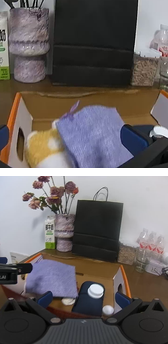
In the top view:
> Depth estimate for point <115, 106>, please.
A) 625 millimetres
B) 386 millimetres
B
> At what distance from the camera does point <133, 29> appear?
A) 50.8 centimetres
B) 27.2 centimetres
A
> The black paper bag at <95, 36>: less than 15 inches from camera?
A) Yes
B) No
B
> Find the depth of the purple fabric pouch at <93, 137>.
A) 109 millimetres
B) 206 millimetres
B
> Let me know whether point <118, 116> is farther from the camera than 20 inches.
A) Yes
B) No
B
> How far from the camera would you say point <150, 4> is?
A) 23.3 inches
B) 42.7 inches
A
